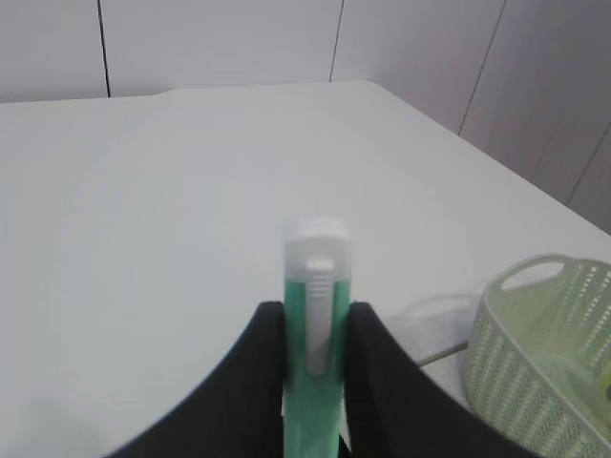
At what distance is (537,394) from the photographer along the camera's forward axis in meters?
0.275

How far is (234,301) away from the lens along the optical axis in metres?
0.409

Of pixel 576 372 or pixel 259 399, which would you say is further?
pixel 576 372

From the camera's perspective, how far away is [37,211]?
0.474 metres

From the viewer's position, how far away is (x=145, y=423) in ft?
1.018

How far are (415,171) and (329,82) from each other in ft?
1.060

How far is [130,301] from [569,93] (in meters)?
1.199

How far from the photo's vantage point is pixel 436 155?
701mm

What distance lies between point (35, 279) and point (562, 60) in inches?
45.85

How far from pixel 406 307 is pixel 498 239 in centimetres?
17.9

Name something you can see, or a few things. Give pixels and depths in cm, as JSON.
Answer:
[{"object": "knife", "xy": [315, 335], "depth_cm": 10.7}]

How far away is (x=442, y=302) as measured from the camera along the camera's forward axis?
0.442 m

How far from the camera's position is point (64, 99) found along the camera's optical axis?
70.3cm

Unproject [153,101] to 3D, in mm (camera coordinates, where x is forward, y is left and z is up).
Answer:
(722, 234, 170)

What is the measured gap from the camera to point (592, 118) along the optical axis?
1292 mm

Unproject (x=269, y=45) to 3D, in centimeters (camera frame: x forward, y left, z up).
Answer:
(78.7, 6.1, 28.0)

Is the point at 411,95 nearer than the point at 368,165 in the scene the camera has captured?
No

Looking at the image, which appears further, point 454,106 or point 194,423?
point 454,106
